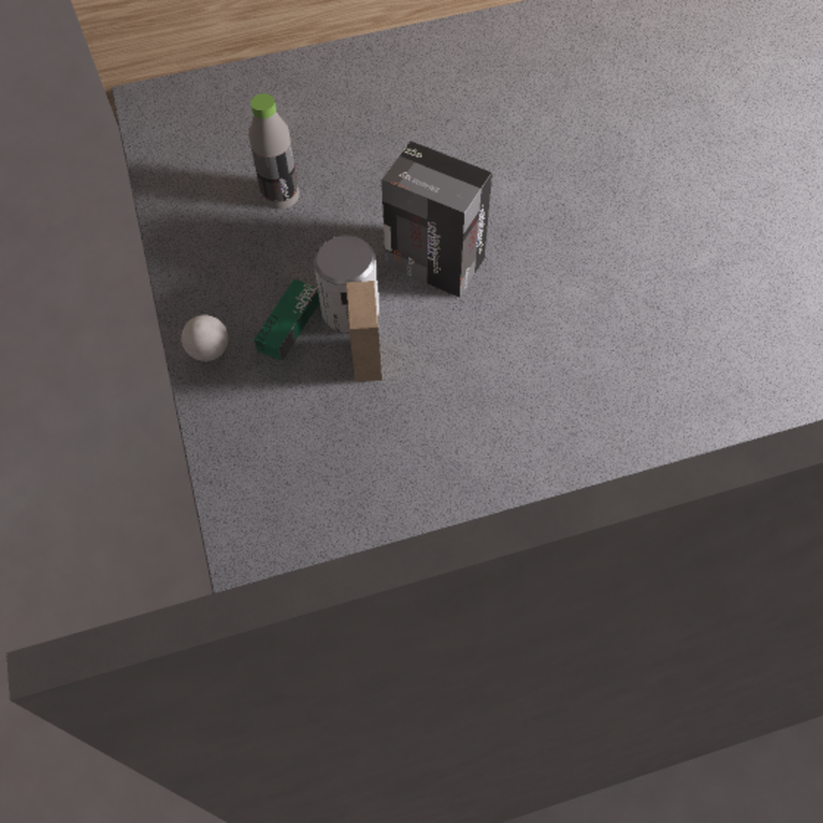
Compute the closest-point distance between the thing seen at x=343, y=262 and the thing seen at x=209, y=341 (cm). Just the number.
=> 12.1
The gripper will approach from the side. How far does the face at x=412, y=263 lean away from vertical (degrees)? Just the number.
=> 0
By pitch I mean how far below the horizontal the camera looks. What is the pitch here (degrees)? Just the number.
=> 61
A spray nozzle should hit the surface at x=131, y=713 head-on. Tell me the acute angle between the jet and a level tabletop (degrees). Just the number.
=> 0
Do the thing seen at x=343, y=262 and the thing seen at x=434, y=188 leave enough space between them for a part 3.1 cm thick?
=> Yes.
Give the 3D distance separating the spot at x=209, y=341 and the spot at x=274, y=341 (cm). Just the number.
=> 7.8
